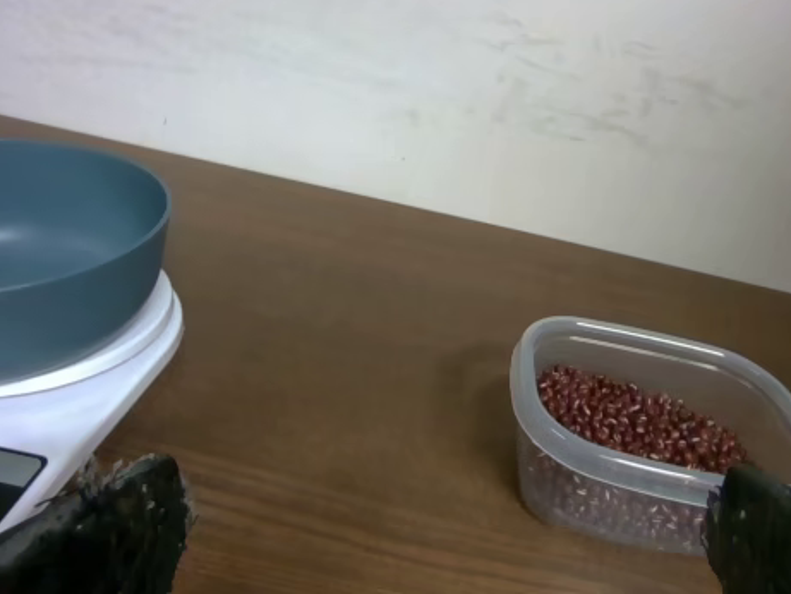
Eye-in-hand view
**Question:** What's the sideways correction so the jaws line up with the scale seen at (4, 436)?
**Answer:** 20.4 centimetres to the left

**Question:** How far should the end effector advance along its axis to be level with the scale seen at (4, 436)?
**Answer:** 12.5 centimetres

